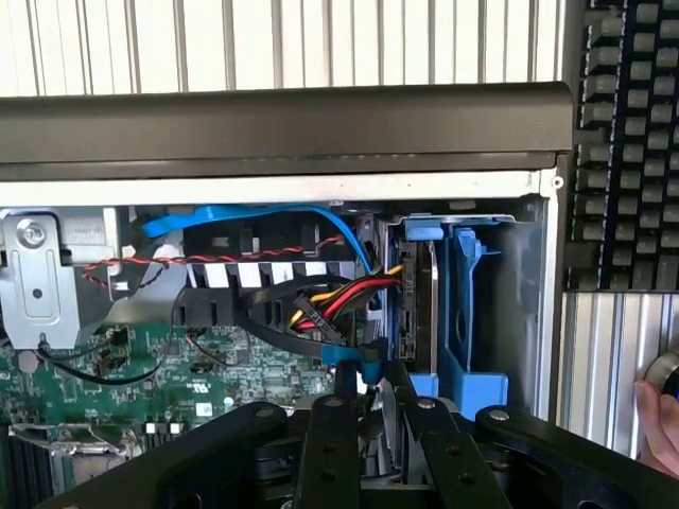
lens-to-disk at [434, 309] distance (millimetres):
202
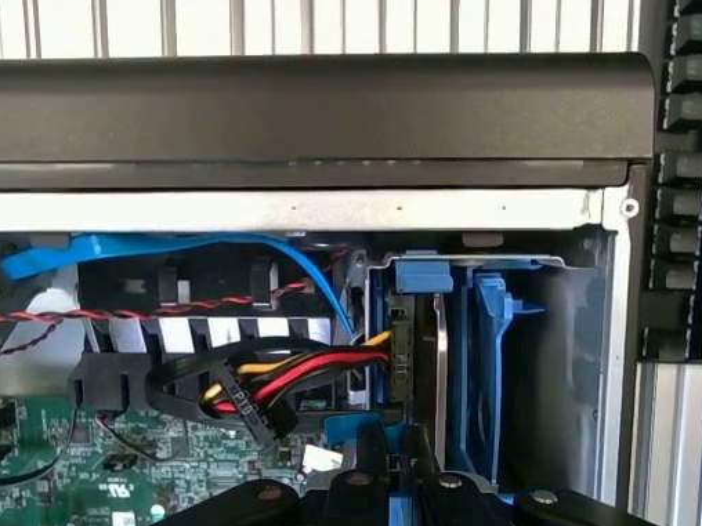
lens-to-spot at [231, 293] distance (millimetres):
215
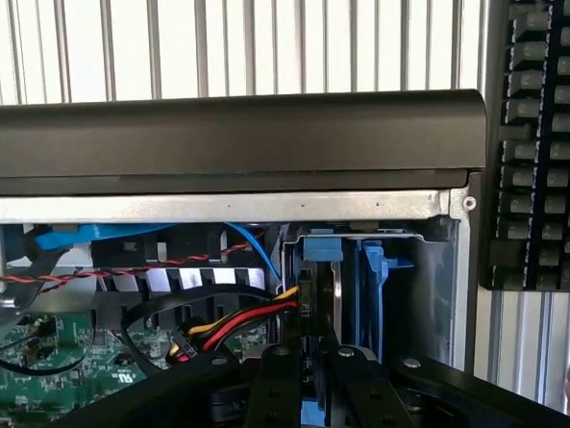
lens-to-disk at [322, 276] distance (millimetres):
165
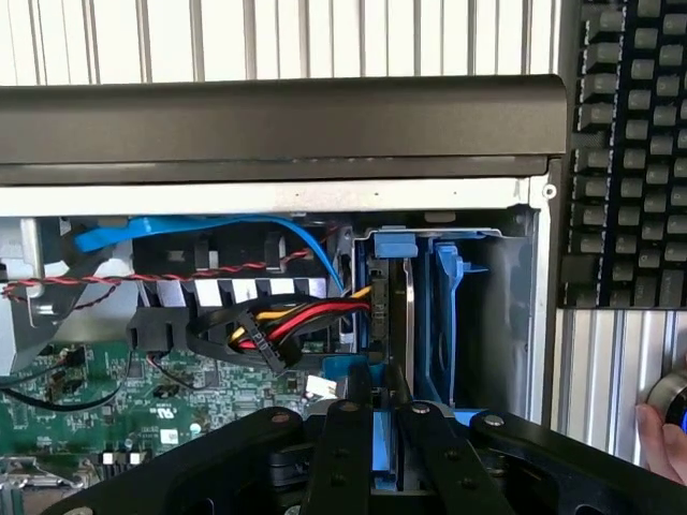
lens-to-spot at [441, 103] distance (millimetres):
147
